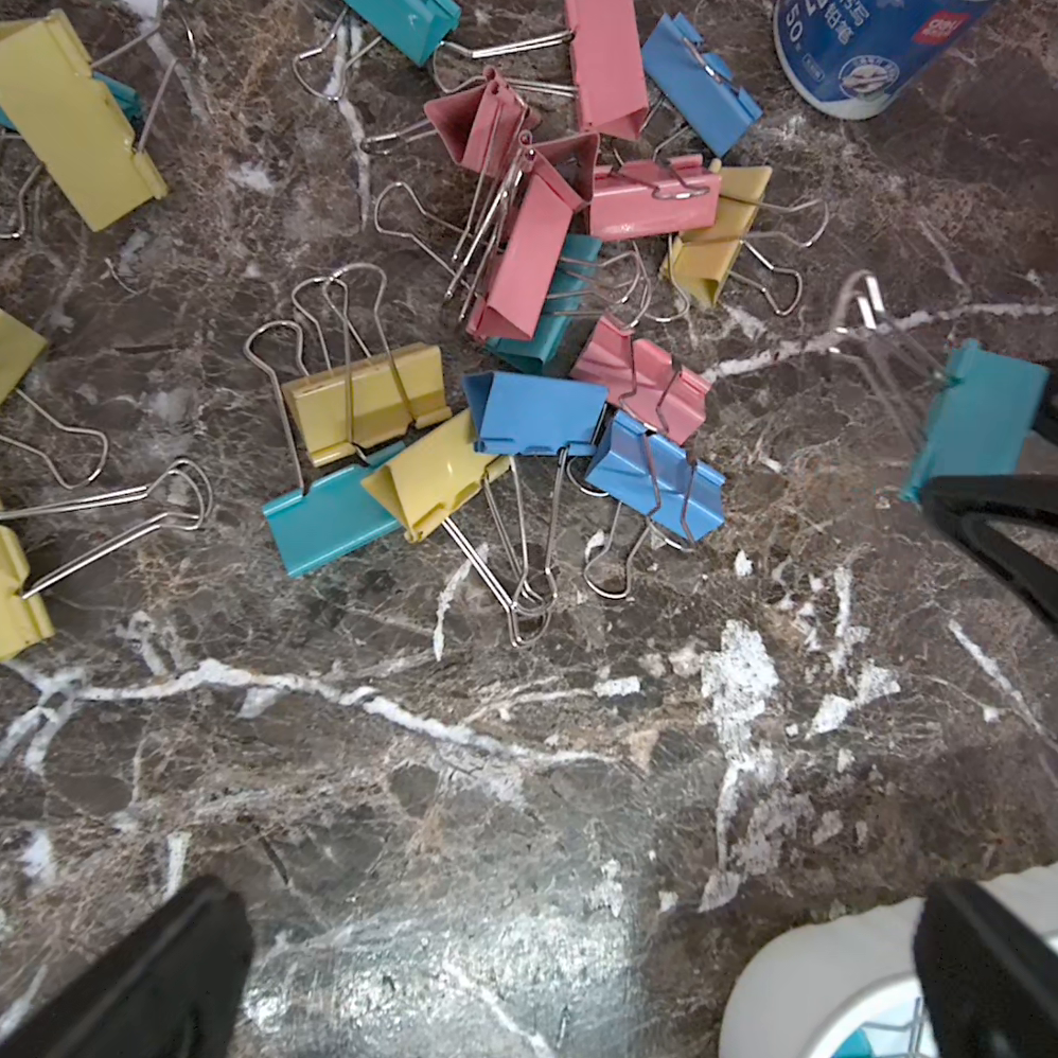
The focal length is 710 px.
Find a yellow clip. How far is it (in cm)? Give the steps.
Pixel: (28, 59)
Edge pixels: (25, 139), (108, 89)
Span in the image = √((108 - 25)² + (139 - 89)²) = 97 px
True span ≈ 2.6 cm
Depth = focal length · true span / span in the image = 710 · 2.6 / 97 = 19.0 cm
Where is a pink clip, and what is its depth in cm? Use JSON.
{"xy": [607, 65], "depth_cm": 27.3}
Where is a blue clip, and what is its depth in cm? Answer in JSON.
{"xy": [685, 69], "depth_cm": 28.4}
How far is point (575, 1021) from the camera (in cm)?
25.7
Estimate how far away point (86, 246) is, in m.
0.237
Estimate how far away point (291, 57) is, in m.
0.258
